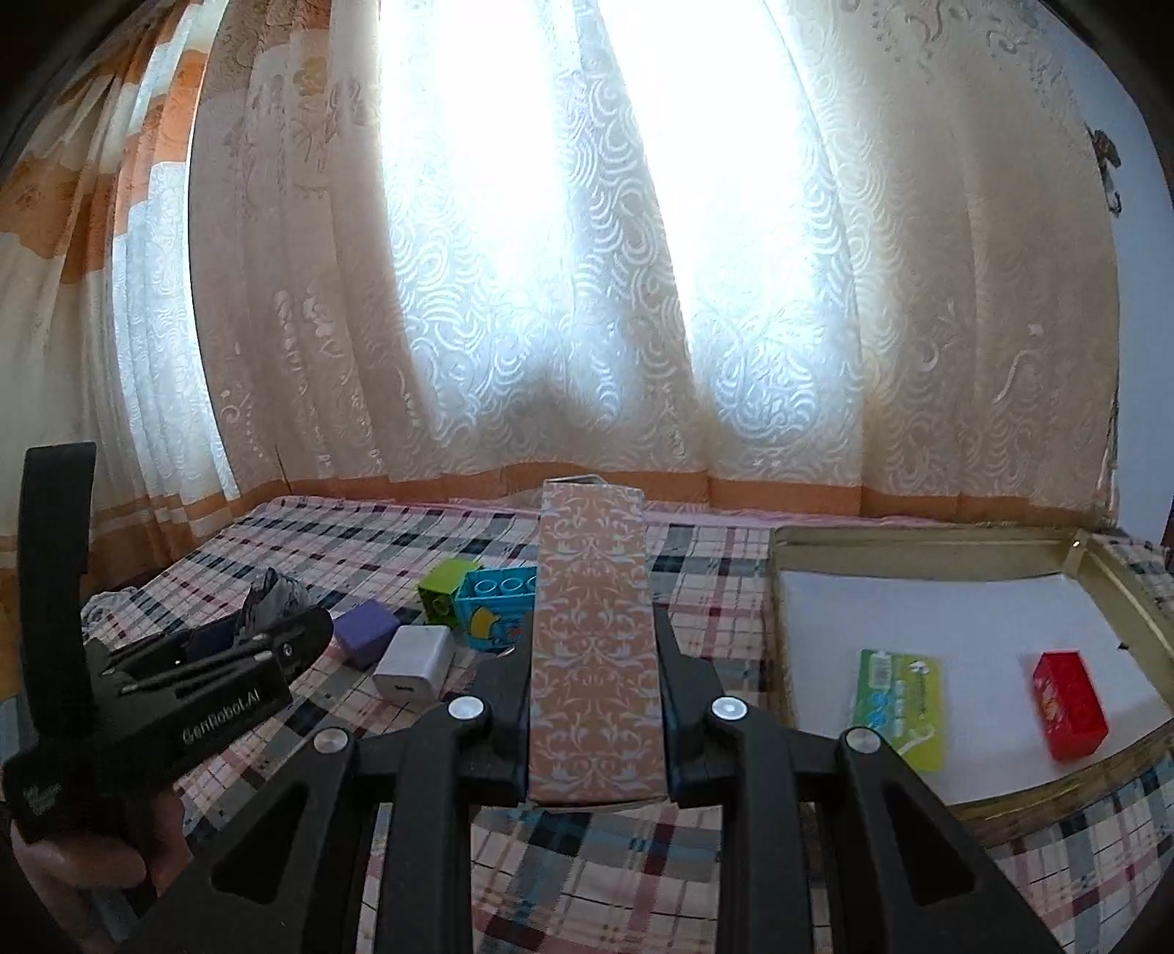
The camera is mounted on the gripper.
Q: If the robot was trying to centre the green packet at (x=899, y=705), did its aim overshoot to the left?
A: yes
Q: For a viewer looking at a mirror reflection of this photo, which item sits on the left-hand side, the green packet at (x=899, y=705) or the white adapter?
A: the green packet
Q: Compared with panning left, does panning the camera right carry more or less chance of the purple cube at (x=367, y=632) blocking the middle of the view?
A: less
